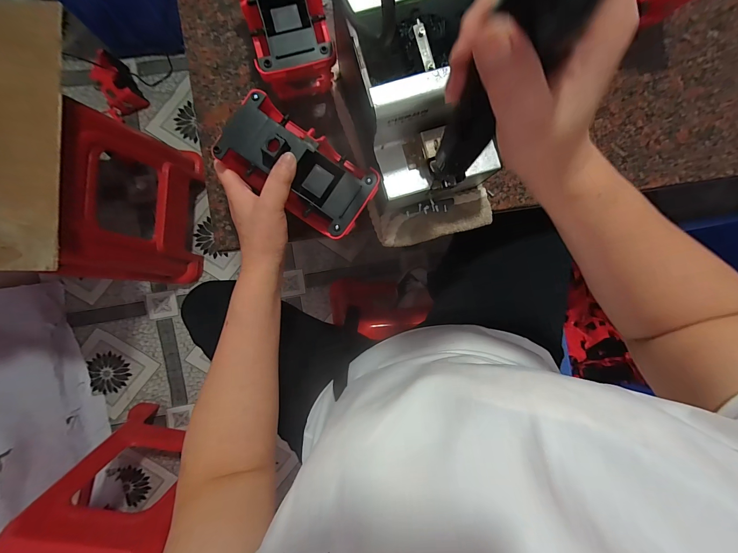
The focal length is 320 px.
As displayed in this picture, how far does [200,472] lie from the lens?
283 millimetres

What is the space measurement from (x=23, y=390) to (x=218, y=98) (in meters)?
1.044

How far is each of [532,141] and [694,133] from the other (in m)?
0.442

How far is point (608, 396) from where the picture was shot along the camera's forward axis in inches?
7.35

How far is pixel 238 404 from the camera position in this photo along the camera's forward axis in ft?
0.981

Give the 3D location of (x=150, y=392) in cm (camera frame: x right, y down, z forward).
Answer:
(-72.4, 38.5, 106.5)

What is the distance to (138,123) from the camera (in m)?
1.022

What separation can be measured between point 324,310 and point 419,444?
0.908m

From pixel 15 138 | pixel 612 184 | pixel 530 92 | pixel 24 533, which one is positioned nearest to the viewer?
pixel 530 92

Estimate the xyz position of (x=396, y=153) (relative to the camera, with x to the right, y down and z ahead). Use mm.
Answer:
(27, -122, 320)

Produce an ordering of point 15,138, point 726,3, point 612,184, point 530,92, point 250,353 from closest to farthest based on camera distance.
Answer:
point 530,92 → point 612,184 → point 250,353 → point 726,3 → point 15,138

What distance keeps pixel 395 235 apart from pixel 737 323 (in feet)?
0.962

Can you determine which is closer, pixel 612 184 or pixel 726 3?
pixel 612 184

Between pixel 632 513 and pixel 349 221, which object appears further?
pixel 349 221

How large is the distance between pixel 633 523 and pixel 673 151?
1.565 ft

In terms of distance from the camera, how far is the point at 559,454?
16.3 cm

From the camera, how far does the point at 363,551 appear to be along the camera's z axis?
0.151m

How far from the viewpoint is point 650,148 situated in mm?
413

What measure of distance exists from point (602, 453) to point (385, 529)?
0.112 m

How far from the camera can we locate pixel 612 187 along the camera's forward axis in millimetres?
208

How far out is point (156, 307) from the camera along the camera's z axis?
1.046 m

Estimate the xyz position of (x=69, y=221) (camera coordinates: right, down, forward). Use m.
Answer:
(-0.517, -0.094, 0.555)

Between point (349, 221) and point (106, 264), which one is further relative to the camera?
point (106, 264)
